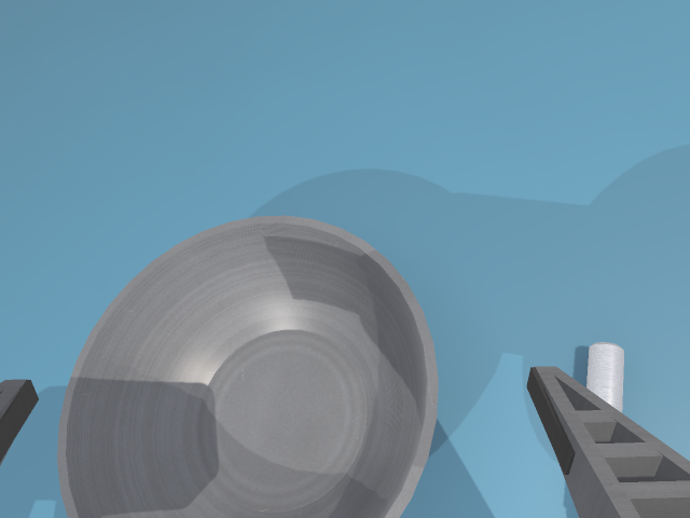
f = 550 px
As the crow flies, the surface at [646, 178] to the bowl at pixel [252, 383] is seventeen centimetres.
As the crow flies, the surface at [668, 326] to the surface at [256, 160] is eighteen centimetres.
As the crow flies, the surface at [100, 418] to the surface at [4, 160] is twenty centimetres.
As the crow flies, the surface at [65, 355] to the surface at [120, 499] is nine centimetres.
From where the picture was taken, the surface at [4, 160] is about thirty-one centimetres away.
